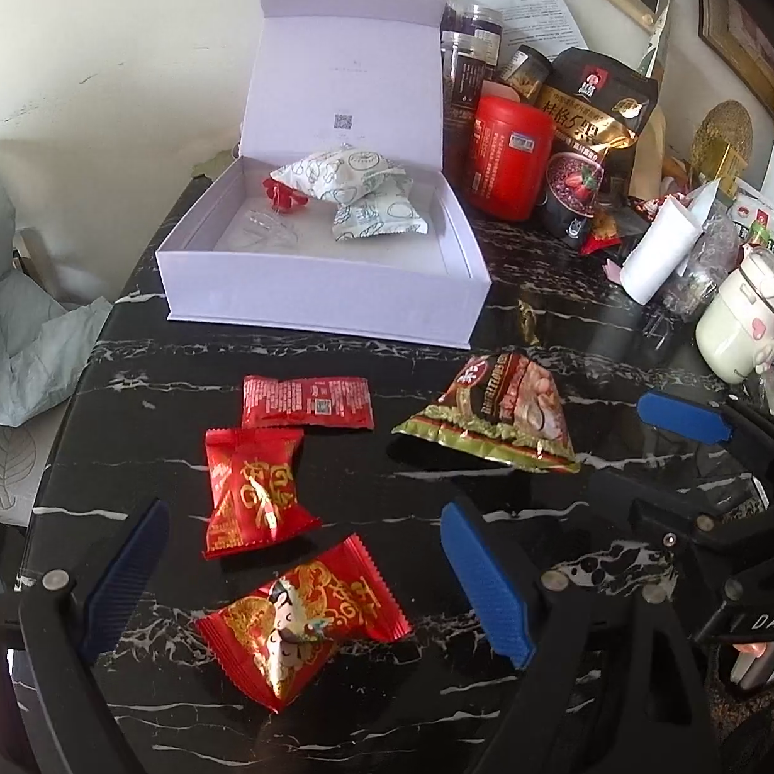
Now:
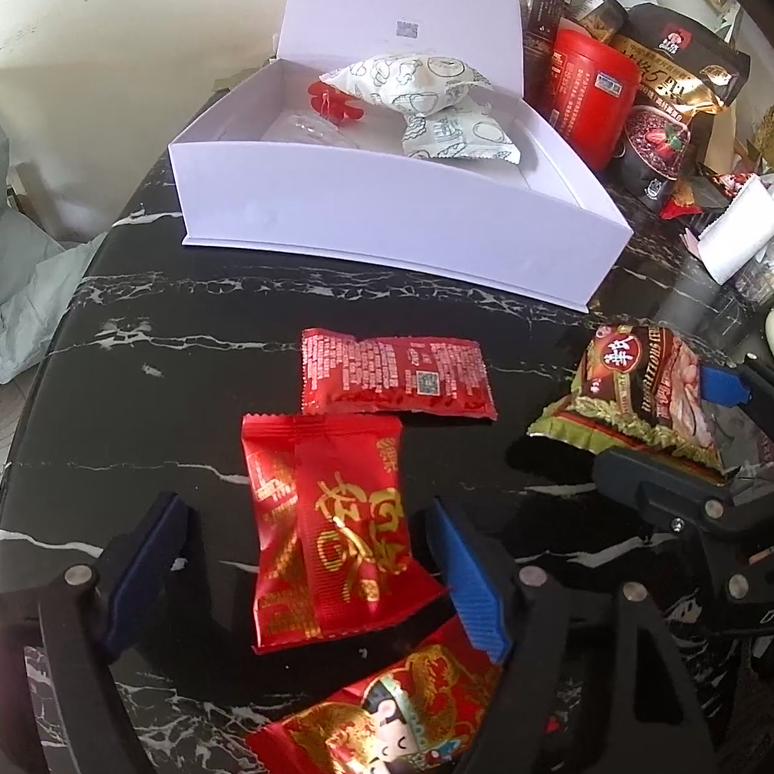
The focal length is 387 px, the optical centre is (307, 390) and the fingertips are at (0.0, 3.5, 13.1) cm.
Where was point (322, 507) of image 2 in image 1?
[243, 473]
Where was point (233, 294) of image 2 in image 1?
[201, 354]
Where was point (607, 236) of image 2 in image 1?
[473, 293]
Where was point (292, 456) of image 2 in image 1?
[233, 452]
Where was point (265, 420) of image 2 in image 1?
[219, 432]
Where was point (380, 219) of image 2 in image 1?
[298, 299]
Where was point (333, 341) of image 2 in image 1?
[262, 383]
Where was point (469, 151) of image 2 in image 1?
[385, 228]
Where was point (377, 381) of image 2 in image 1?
[288, 406]
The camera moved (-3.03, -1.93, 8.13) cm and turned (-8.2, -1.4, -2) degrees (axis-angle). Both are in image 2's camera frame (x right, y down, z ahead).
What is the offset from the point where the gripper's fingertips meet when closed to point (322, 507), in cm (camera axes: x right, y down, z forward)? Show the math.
Same point in image 1: (243, 473)
Lens distortion: small
With the camera's turn undone = (243, 473) rotated by (8.2, 1.4, 2) degrees = (252, 414)
Shift in y = 414 − 507 = -93 px
Pixels from centre = 414 − 390 = 24 px
Depth = (focal length × move down − pixels from centre × move ahead) / shift = (387 × (-1.93) − 24 × 8.13) / (-93) = (-746.91 − 195.12) / (-93) = -942.03 / (-93) = 10.1 cm
Right of the camera = (x − centre x) × depth / focal length = (322 − 307) × 10.1 / 387 = 0.4 cm
Down from the camera = (y − centre y) × depth / focal length = (507 − 390) × 10.1 / 387 = 3.1 cm
Offset = (right, down, depth) − fingertips = (0.4, 3.1, 10.1) − (0.0, 3.5, 13.1) = (0.4, -0.4, -3.0) cm
If I closed now, would that point be between the fingertips? maybe
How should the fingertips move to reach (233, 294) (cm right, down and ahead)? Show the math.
Same point in image 1: (201, 354)
Lens distortion: small
With the camera's turn undone = (201, 354) rotated by (8.2, 1.4, 2) degrees = (211, 294)
Shift in x = 211 − 233 = -22 px
Pixels from centre = 211 − 307 = -96 px
Depth = (focal length × move right − pixels from centre × move ahead) / shift = (387 × (-3.03) − (-96) × 8.13) / (-22) = (-1172.61 − (-780.48)) / (-22) = -392.13 / (-22) = 17.8 cm
Right of the camera ≈ -3.5 cm
Down from the camera ≈ -4.6 cm
Offset = (right, down, depth) − fingertips = (-3.5, -4.6, 17.8) − (0.0, 3.5, 13.1) = (-3.5, -8.1, 4.7) cm
If I closed now, would that point be between the fingertips? no
